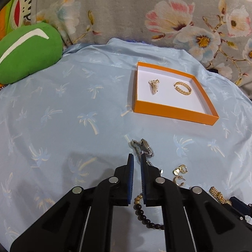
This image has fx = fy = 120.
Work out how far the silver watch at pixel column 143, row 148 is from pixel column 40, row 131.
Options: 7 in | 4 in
7 in
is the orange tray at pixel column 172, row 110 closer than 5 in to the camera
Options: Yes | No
No
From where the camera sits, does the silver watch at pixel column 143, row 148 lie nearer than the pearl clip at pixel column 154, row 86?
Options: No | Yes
Yes
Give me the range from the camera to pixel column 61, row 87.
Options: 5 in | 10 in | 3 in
10 in
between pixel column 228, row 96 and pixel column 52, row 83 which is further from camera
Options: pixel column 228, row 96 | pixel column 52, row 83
pixel column 228, row 96
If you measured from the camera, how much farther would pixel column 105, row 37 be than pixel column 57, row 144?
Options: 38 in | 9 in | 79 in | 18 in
9 in
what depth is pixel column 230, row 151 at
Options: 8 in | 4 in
8 in
